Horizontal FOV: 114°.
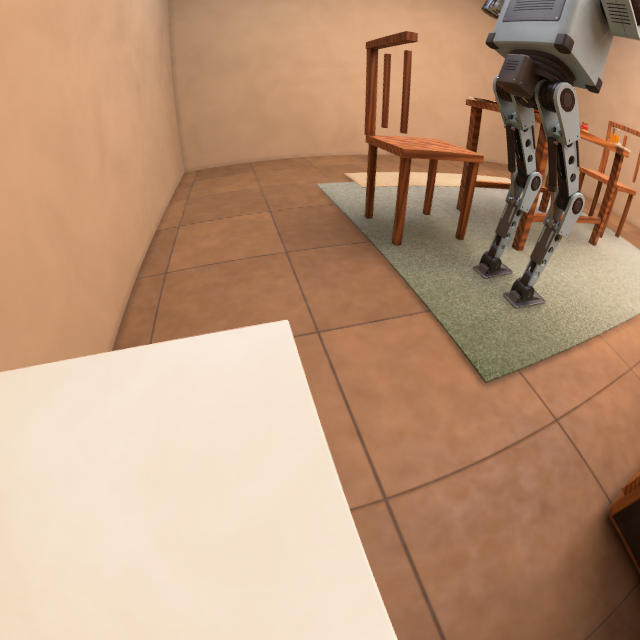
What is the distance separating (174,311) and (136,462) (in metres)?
0.966

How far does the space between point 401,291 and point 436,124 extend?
10.351 ft

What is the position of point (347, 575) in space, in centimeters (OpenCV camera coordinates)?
(1.7, 16.1, 15.7)

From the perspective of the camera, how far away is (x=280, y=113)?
2729 mm

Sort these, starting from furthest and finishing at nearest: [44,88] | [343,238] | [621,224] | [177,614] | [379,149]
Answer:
[379,149]
[621,224]
[343,238]
[44,88]
[177,614]

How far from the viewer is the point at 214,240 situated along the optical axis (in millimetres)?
1529

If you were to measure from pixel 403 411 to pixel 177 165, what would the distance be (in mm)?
2809

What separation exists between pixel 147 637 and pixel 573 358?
1.267m

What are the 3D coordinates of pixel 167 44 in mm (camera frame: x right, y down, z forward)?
(-1358, -2454, 1873)

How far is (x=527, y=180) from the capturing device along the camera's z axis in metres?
0.977

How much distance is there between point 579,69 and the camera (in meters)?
0.493

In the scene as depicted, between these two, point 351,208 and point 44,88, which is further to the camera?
point 351,208

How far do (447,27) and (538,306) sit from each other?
138.84 inches

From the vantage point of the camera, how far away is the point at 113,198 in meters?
1.048

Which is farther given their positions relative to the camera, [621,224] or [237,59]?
[237,59]

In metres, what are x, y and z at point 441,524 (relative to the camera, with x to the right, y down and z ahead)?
(0.253, 0.425, 0.540)

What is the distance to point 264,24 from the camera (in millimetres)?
2078

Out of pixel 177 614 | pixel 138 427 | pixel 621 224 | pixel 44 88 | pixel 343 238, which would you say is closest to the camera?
pixel 177 614

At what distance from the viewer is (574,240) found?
1659 mm

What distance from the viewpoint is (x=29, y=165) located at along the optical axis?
479 millimetres

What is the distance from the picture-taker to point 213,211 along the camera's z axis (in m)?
1.862

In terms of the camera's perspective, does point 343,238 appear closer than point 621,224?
Yes

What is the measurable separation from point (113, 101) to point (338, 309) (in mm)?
1339
